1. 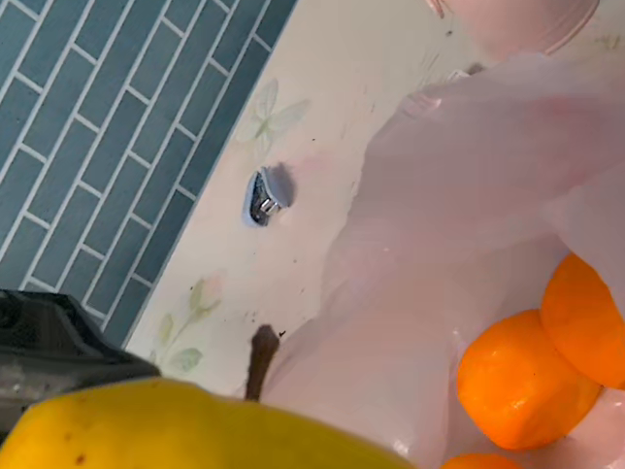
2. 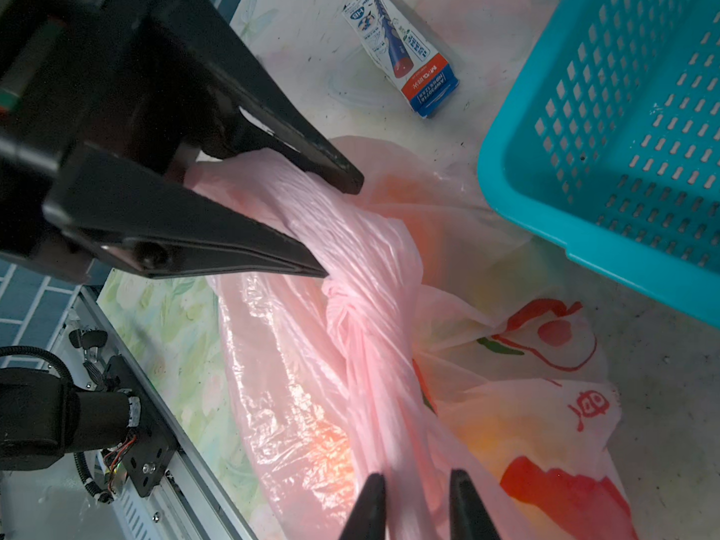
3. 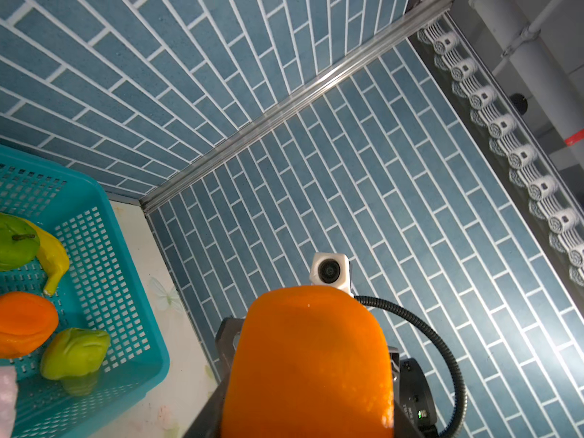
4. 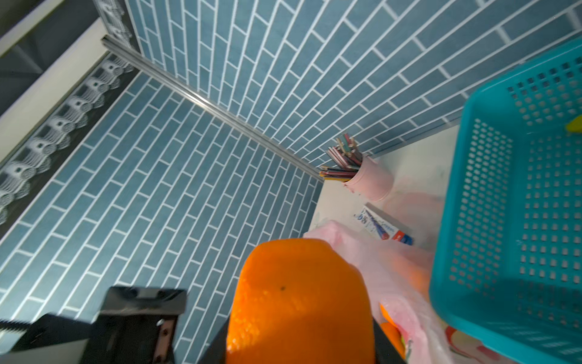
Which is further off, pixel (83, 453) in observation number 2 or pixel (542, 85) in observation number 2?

Pixel (83, 453) in observation number 2 lies farther out.

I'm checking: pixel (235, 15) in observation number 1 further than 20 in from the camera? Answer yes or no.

Yes

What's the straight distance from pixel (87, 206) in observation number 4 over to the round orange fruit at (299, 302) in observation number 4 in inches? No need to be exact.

I get 33 in.

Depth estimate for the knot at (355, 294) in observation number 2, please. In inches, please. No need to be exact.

Close to 5 in.

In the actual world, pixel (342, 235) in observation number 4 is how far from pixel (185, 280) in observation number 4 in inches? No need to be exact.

Straight line: 26 in.

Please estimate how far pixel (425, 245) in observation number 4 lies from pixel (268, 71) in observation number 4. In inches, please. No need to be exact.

My estimate is 23 in.

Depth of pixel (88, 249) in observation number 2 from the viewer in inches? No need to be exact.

Roughly 5 in from the viewpoint.

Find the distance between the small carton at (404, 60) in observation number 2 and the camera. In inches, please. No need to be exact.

14 in or so.

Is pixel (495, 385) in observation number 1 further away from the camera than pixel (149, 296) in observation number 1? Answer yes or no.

No

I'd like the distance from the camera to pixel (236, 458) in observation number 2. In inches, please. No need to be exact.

I'd estimate 14 in.

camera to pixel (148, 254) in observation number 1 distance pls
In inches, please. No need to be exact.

It's roughly 33 in from the lens.

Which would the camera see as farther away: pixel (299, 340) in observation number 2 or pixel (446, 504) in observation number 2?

The farther one is pixel (299, 340) in observation number 2.

